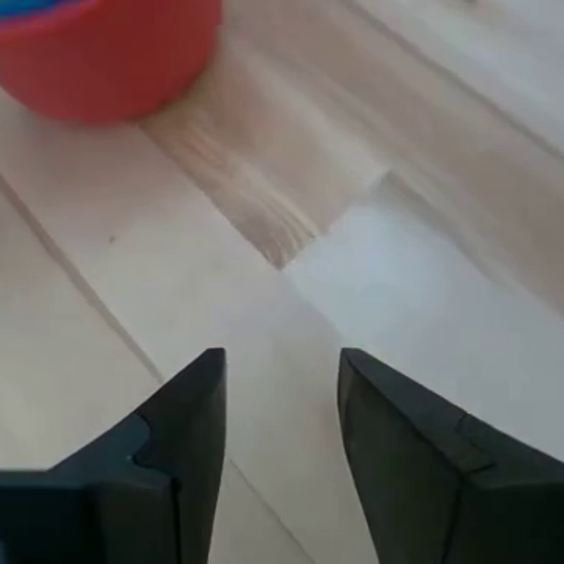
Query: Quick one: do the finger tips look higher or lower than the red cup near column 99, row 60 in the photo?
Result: Lower.
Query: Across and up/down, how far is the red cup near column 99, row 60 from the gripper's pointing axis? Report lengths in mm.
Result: 45 mm to the left and 64 mm up.
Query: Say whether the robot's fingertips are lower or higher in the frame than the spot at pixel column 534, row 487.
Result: Higher.
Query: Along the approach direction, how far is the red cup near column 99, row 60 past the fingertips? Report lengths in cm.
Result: About 4.4 cm.
